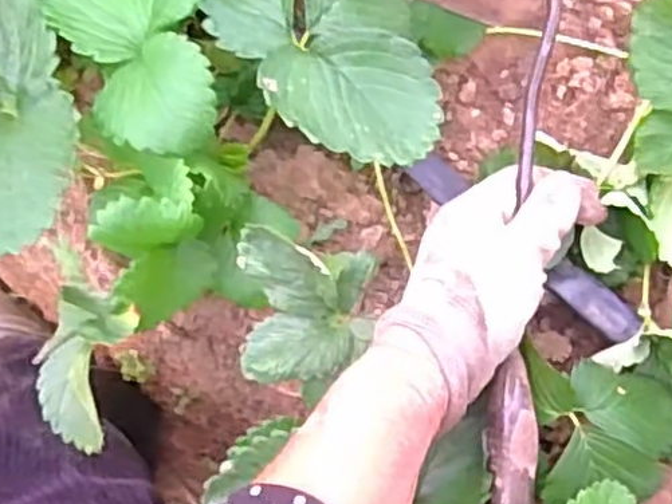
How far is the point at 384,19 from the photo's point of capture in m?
0.422

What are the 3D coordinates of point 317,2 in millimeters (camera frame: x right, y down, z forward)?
(-6, -117, 406)

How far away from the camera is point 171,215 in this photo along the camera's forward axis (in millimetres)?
401

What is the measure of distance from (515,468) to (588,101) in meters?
0.229

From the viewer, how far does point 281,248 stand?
1.352ft

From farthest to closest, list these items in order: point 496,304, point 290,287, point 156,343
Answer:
point 156,343 > point 290,287 > point 496,304

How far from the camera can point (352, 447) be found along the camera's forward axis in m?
0.329

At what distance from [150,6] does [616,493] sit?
337 millimetres

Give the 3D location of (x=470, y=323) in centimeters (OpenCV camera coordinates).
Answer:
(6.1, 3.2, 36.3)

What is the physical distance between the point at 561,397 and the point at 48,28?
311mm

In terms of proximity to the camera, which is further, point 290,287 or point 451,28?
point 451,28

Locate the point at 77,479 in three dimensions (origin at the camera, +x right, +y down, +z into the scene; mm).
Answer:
(-122, 111, 417)

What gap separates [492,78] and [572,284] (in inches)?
5.39

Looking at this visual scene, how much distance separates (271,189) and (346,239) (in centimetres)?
5.3

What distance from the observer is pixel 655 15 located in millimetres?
418

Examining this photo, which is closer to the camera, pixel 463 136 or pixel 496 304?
pixel 496 304

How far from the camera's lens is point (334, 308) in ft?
1.380

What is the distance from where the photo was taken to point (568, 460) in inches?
15.93

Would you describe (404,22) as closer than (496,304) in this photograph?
No

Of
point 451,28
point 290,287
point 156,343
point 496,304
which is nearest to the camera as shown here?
point 496,304

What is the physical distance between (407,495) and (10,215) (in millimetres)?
219

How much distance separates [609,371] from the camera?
421mm

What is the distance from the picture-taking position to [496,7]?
18.25 inches
